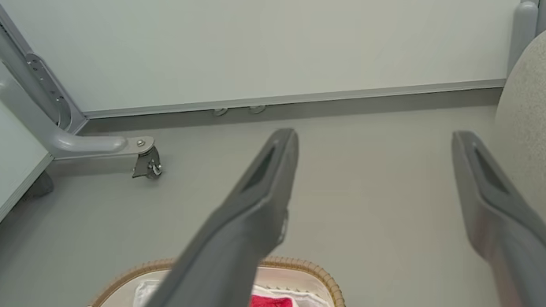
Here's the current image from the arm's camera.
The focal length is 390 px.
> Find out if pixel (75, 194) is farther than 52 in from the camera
No
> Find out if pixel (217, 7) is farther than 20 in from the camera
Yes
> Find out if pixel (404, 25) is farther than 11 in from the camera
Yes
